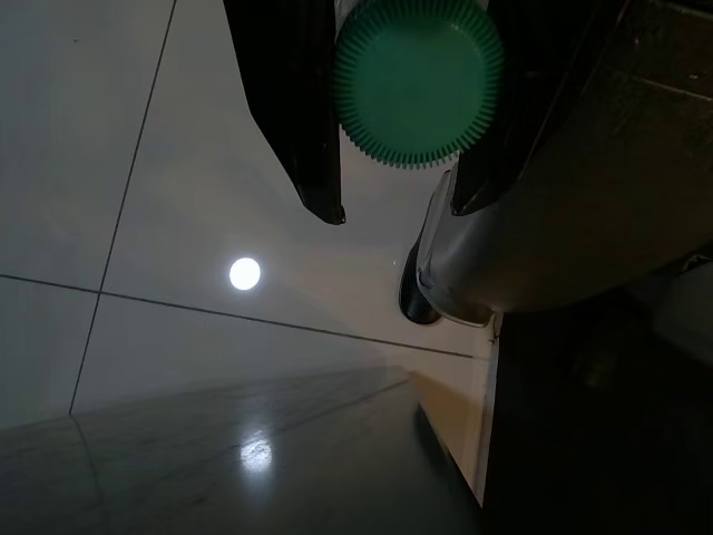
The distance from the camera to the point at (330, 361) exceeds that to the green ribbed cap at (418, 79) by 545 mm.
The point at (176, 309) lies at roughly 617 mm from the camera.
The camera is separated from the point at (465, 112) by 80 mm.
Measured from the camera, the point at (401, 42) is 73 mm away.
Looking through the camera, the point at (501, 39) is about 73 mm away.
